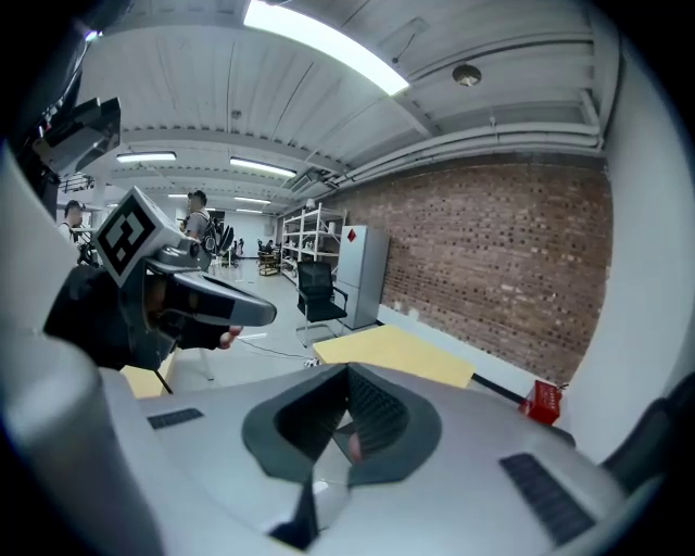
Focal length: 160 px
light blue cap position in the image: No light blue cap visible.
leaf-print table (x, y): No leaf-print table visible.
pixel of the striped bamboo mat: Not in this picture.
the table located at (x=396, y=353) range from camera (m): 0.75
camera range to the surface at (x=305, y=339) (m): 1.80
